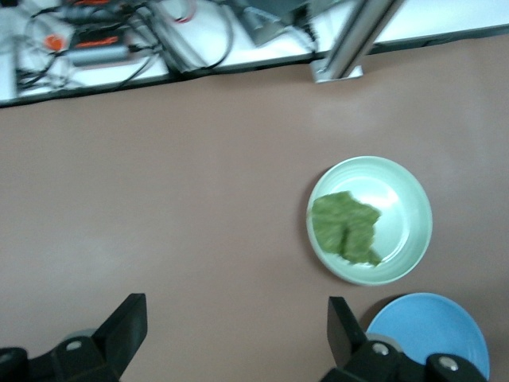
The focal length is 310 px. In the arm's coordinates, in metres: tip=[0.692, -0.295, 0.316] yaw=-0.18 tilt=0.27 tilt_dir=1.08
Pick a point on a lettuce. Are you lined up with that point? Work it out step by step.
Lettuce: pixel (346, 228)
Where the gripper would land: (234, 268)
Offset right in the picture ≈ 0.172 m
Offset up in the picture ≈ 0.057 m
Picture right, in the arm's axes = (cos(yaw), sin(yaw)) = (cos(-0.18), sin(-0.18)) = (0.984, -0.179)
Picture up, in the arm's axes = (-sin(yaw), cos(yaw)) = (0.179, 0.984)
Move = offset right · picture right + offset up · picture up = 0.172 · (0.984, -0.179) + 0.057 · (0.179, 0.984) = (0.179, 0.025) m
Goal = tip + move = (0.692, -0.295) + (0.179, 0.025) = (0.871, -0.270) m
Distance to move = √(0.179² + 0.025²) = 0.181 m
Lined up (within 0.02 m)? 0.181 ≥ 0.02, so no
